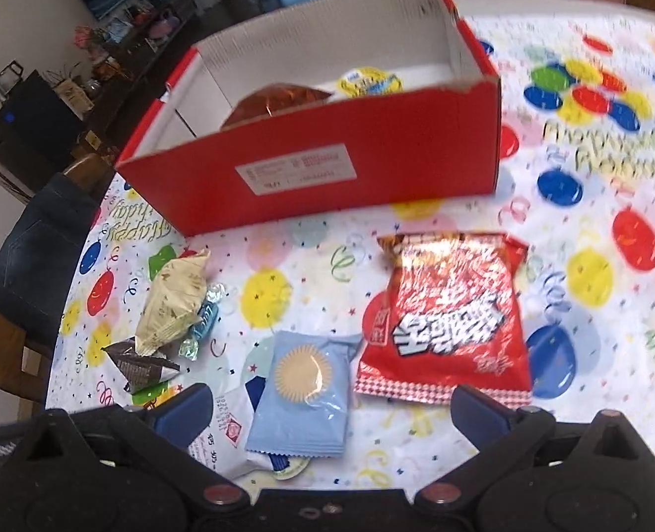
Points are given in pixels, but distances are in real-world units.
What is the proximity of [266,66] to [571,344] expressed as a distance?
1.336 ft

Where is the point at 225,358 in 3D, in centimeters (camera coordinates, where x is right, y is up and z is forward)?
(-7.7, -6.8, 26.3)

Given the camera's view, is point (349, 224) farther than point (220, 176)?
Yes

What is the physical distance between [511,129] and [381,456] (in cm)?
28.6

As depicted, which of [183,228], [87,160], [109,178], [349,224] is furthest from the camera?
[109,178]

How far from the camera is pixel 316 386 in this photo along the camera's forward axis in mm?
206

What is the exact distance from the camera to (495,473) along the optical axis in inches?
2.27

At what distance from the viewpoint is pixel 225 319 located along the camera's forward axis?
280mm

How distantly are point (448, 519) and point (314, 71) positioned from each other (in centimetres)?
43.4

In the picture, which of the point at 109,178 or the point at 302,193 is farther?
the point at 109,178

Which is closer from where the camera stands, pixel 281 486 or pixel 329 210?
pixel 281 486

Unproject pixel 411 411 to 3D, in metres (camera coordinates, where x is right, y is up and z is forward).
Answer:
(0.050, -0.085, 0.203)

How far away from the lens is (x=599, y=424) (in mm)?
67

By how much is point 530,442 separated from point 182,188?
279 mm

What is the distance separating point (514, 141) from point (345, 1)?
22.0cm

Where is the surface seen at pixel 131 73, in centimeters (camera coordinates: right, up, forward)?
(-156.8, 158.9, 239.0)

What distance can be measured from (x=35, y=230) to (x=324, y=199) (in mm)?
534

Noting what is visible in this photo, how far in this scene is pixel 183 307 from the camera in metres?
0.233

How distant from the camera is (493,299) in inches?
7.66

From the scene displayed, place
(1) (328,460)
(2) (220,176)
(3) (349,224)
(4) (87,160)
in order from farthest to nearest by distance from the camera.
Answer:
(4) (87,160) → (3) (349,224) → (2) (220,176) → (1) (328,460)

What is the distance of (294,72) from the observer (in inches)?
15.34

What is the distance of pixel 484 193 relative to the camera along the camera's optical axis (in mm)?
259

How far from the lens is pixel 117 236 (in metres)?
0.387
